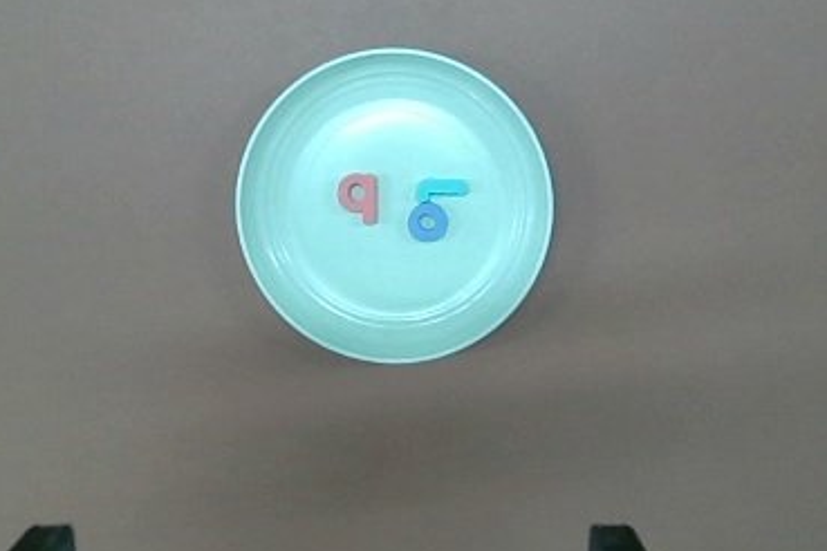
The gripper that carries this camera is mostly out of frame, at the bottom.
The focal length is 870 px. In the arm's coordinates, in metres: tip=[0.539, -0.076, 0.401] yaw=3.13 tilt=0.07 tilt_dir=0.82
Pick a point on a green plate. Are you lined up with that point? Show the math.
Green plate: pixel (395, 189)
Spot straight below the gripper: (403, 226)
Gap right in the image: about -0.004 m
Gap up in the image: about 0.024 m
Image right, in the arm's axes = (cos(yaw), sin(yaw)) = (cos(3.13), sin(3.13)) = (-1.000, 0.012)
Image up, in the arm's axes = (-sin(yaw), cos(yaw)) = (-0.012, -1.000)
Move = gap right * image right + gap up * image up = -0.004 * (-1.000, 0.012) + 0.024 * (-0.012, -1.000) = (0.004, -0.024) m
Target = tip + move = (0.539, -0.076) + (0.004, -0.024) = (0.543, -0.100) m
Length of the move = sqrt(0.004^2 + (-0.024)^2) = 0.024 m
Lined up (within 0.02 m)? 0.024 >= 0.02, so no
